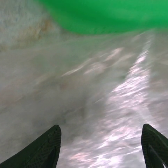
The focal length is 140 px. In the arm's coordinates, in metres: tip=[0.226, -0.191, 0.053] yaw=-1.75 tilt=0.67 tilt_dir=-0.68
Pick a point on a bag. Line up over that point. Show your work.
Bag: pixel (128, 88)
Going straight down, the gripper lands at: (85, 121)
Gap right in the image ≈ 0.051 m
Gap up in the image ≈ 0.035 m
Image right, in the arm's axes = (cos(yaw), sin(yaw)) = (cos(-1.75), sin(-1.75)) = (-0.178, -0.984)
Image up, in the arm's axes = (-sin(yaw), cos(yaw)) = (0.984, -0.178)
Move = gap right * image right + gap up * image up = 0.051 * (-0.178, -0.984) + 0.035 * (0.984, -0.178) = (0.025, -0.056) m
Goal = tip + move = (0.226, -0.191) + (0.025, -0.056) = (0.251, -0.247) m
Length of the move = sqrt(0.025^2 + (-0.056)^2) = 0.061 m
Already lined up (within 0.02 m)? 0.061 >= 0.02, so no
